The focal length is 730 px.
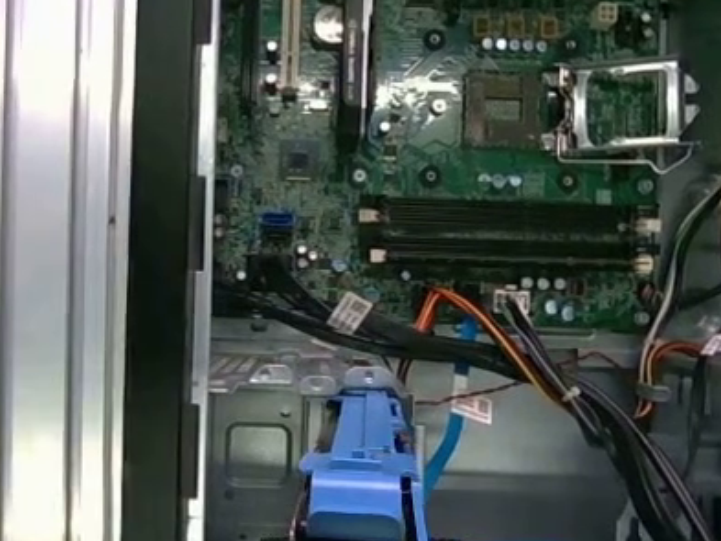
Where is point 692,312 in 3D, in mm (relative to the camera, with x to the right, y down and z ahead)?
(185, 24, 420)

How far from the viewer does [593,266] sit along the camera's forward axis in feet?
1.313

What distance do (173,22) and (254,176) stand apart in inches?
6.28

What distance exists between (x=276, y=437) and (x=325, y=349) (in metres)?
0.073

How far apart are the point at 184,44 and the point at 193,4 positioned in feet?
0.047

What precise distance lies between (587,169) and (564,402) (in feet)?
0.447

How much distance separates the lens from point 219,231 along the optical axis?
1.257ft

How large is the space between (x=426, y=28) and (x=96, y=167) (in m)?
0.200

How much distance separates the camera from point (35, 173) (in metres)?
0.404

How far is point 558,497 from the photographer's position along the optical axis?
0.420 m

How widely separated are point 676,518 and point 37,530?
13.03 inches

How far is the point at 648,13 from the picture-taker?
0.413 m

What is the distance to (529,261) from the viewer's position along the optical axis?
1.298ft

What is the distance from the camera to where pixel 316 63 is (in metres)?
0.397

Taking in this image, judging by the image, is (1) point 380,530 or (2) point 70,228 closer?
(1) point 380,530

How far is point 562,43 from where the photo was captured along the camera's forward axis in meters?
0.410

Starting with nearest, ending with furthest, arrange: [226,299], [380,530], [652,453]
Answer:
[380,530] < [652,453] < [226,299]

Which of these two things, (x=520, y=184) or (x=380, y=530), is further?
(x=520, y=184)

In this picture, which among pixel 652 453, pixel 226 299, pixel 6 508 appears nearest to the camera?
pixel 652 453

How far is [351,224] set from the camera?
15.67 inches

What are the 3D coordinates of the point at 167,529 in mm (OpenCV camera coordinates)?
(-63, 85, 231)

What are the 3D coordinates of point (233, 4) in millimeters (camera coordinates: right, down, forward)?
(-69, -143, 392)

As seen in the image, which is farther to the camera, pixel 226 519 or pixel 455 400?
pixel 226 519
